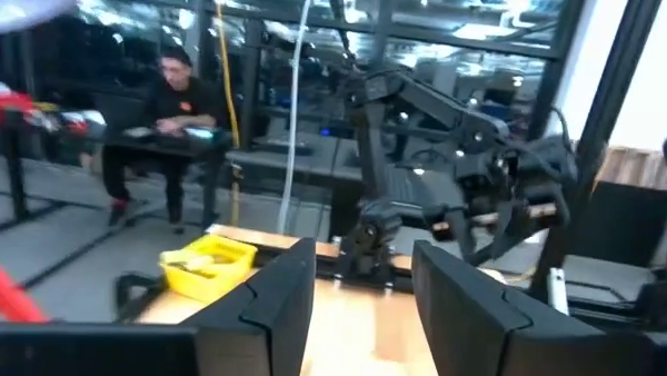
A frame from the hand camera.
What distance is the table at <168, 140> from the camera at? No need to be exact. Don't use digits.
Answer:
seven feet
Determine whether the surface at <359, 96> is positioned at a distance of less than 4 feet from the camera. Yes or no?
Answer:
yes
please estimate depth for the surface at <395, 51>
No need to be exact. Don't use digits.
Answer:
twelve feet
